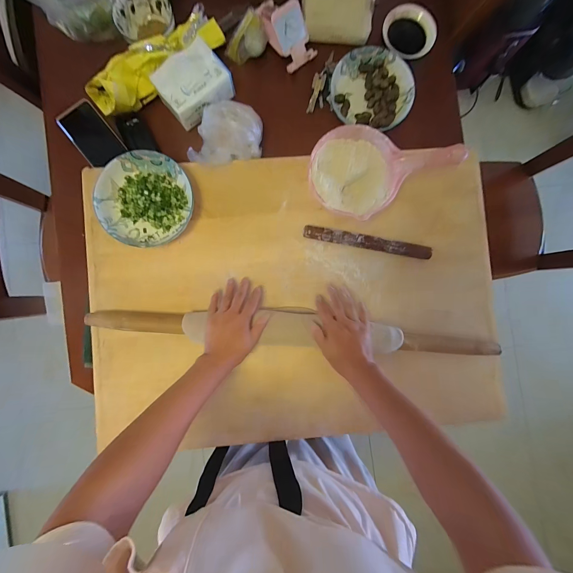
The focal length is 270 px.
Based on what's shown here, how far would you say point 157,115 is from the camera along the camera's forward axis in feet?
1.870

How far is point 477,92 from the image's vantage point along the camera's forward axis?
1.250 m

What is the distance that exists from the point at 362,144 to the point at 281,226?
0.675 ft

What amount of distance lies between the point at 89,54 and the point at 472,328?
3.372ft

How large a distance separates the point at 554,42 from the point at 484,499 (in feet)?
5.780

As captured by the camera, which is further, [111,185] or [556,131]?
[556,131]

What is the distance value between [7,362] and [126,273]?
1359 mm

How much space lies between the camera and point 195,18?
54.8 cm

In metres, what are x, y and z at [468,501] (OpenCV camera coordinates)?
(0.201, 0.237, 0.298)

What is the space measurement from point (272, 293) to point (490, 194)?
1.007 m

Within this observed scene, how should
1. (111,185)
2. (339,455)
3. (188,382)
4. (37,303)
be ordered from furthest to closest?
1. (37,303)
2. (339,455)
3. (111,185)
4. (188,382)

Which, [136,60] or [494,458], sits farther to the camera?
[494,458]

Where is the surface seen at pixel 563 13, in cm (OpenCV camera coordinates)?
(110.4, -108.6, 107.5)

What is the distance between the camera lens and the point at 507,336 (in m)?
1.287

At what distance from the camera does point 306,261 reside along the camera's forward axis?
0.539 m

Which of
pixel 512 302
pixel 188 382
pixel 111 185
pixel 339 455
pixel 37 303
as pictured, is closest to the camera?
pixel 188 382

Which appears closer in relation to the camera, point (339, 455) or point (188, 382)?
point (188, 382)

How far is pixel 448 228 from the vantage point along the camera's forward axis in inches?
20.85

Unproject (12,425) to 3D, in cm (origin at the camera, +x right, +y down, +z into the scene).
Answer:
(-137.9, 69.7, 135.8)

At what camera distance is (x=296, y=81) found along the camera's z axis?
59.3 centimetres

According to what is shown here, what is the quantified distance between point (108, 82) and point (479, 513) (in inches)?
33.30

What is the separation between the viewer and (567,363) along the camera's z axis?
1362 millimetres

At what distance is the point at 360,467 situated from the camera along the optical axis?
1.794 ft
